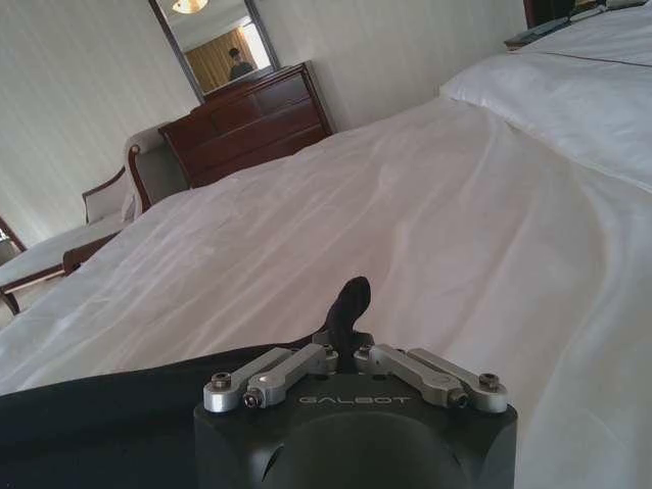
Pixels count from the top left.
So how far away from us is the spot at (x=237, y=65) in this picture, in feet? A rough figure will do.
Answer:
10 feet
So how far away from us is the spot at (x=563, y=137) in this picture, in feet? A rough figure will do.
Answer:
2 feet
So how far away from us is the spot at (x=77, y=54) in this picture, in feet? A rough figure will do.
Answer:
10 feet
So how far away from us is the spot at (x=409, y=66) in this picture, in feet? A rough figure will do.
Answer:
10 feet
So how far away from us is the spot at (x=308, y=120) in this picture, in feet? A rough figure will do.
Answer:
9 feet
